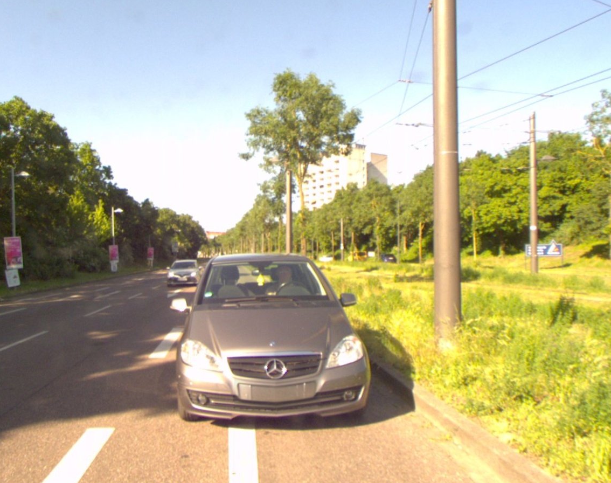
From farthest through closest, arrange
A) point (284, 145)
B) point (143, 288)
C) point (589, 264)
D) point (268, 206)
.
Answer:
point (589, 264) > point (268, 206) > point (143, 288) > point (284, 145)

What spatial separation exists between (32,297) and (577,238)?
4619 cm

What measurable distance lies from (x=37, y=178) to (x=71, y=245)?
12.3 m

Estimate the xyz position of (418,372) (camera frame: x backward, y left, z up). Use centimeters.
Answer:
(-587, -120, -150)

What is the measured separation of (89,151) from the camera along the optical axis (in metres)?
52.9

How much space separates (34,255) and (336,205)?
40.8 metres

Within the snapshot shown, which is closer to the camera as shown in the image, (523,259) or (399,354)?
(399,354)

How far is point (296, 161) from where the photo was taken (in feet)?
60.0

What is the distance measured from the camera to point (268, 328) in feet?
15.0

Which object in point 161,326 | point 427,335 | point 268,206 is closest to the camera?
point 427,335

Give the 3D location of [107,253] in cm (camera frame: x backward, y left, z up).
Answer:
(-4826, 2100, -123)

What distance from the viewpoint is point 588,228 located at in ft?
136

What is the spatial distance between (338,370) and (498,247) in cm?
5805

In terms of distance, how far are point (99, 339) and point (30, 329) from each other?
296 centimetres

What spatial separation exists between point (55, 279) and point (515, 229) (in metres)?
41.9

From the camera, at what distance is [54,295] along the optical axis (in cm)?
2228

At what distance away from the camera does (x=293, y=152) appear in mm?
17896

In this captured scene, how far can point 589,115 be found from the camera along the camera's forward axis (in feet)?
72.2

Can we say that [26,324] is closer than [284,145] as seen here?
Yes

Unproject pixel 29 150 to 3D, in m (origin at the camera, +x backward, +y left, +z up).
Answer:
(-25.85, 15.96, 5.27)

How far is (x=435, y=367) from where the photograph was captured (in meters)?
6.33

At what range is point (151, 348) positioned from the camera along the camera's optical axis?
871cm
